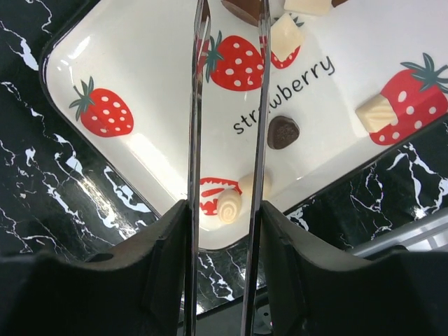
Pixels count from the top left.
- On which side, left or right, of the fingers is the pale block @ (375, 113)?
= right
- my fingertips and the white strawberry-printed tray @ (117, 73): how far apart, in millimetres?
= 183
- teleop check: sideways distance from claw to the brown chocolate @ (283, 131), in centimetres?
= right by 5.5
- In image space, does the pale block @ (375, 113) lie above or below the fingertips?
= above
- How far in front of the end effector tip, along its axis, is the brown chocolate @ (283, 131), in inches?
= 4.4
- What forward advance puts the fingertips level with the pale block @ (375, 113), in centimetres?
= 11.8
